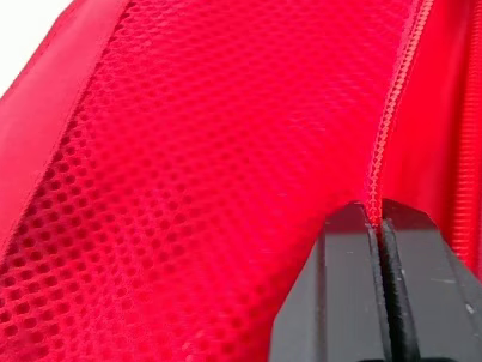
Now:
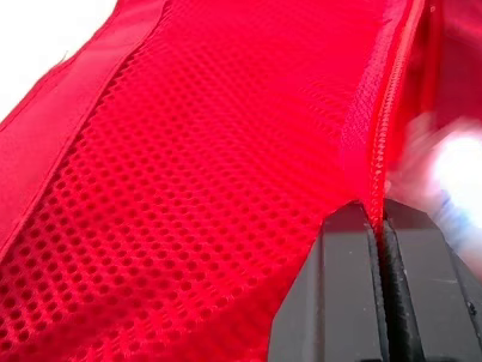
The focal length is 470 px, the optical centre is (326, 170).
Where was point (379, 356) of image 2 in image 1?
on the gripper
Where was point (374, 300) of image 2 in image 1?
on the gripper
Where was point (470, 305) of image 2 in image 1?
on the gripper
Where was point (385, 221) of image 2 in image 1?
on the gripper
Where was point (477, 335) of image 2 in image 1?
on the gripper
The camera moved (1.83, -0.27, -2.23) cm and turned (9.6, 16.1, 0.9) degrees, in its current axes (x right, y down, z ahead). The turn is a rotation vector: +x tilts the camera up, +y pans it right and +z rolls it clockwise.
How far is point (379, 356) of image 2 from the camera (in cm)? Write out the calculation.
In image 1: it moves with the camera, so can't triangulate
Estimated depth ≈ 5.7 cm
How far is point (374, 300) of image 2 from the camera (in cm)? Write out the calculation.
In image 1: it moves with the camera, so can't triangulate
Estimated depth ≈ 6.4 cm
